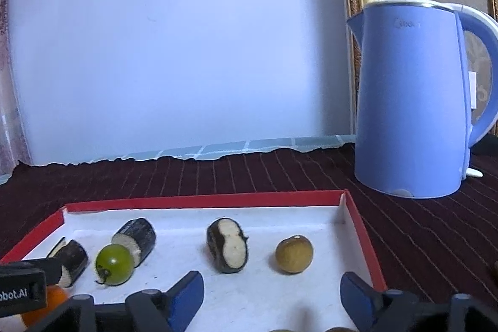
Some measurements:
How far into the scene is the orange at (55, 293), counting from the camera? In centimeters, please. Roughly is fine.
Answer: 18 cm.
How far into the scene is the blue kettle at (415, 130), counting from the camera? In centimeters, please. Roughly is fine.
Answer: 32 cm.
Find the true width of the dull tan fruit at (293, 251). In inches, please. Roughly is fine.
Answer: 1 in.
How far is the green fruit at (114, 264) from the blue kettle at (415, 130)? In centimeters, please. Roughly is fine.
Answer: 32 cm.
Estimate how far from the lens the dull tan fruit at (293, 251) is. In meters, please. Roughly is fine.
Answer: 0.23 m.
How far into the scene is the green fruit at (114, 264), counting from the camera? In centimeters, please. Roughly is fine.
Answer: 22 cm.
